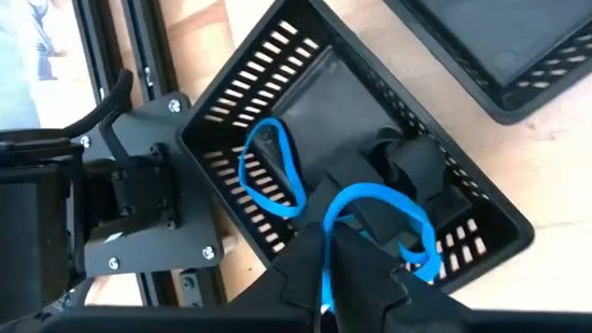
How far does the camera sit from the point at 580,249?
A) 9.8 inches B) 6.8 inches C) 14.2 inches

B) 6.8 inches

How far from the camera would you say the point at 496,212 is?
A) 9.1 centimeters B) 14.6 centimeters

B) 14.6 centimeters

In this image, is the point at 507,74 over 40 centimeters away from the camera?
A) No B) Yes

A) No

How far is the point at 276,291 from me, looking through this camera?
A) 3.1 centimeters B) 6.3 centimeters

B) 6.3 centimeters

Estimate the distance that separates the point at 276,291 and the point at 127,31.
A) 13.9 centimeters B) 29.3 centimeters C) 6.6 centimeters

B) 29.3 centimeters

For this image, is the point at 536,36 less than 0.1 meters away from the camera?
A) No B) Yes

A) No

